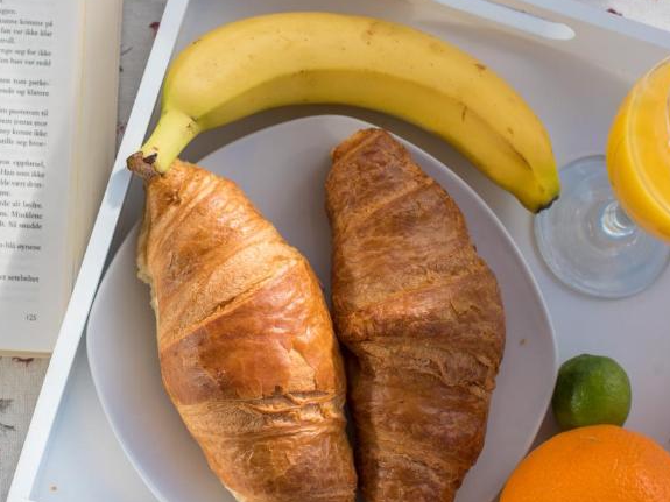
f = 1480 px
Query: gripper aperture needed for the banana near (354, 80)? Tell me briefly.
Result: Around 0.039m, I'd say.
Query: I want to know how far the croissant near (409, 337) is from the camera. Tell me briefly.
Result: About 0.630m from the camera.
